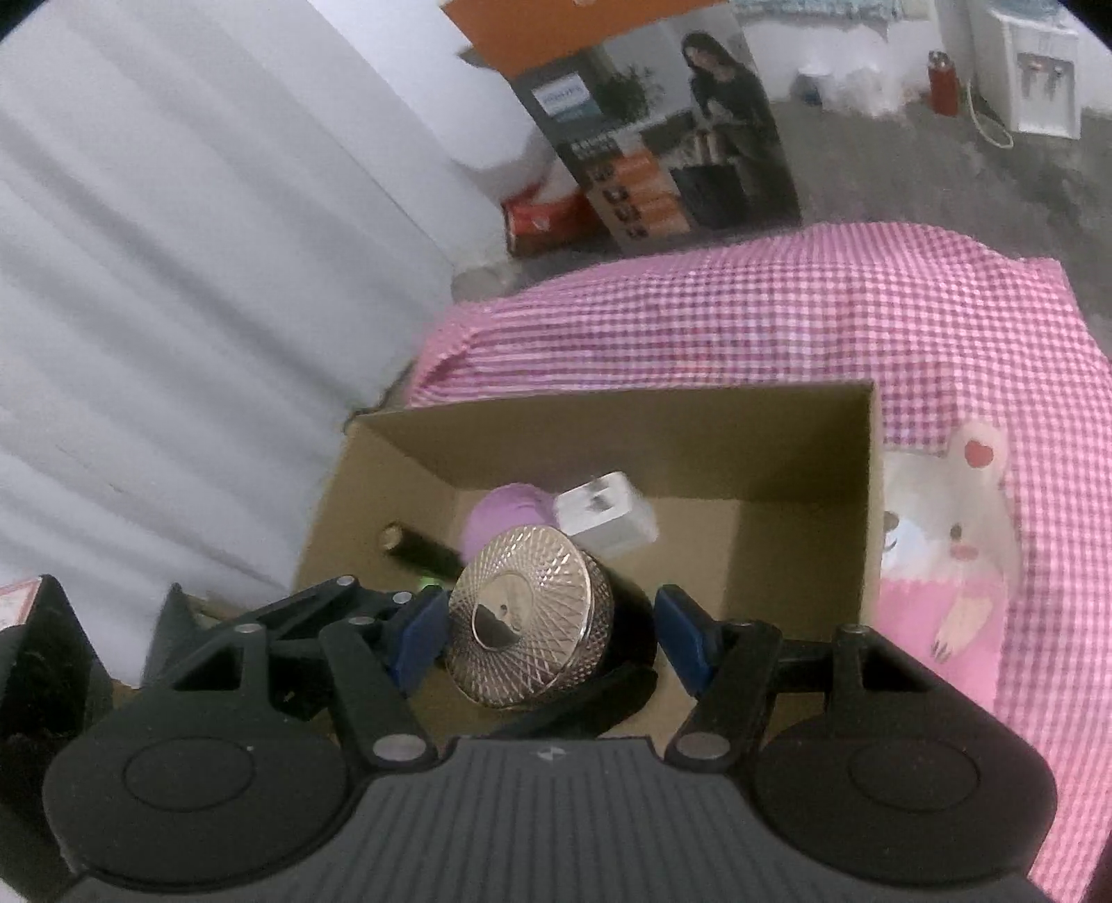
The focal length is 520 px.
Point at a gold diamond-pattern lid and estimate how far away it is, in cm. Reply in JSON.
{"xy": [530, 609], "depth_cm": 13.2}
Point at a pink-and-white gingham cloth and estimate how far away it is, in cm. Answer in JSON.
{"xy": [959, 330], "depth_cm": 24.2}
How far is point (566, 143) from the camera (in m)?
0.846
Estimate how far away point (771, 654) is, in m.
0.081
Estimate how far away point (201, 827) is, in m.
0.036
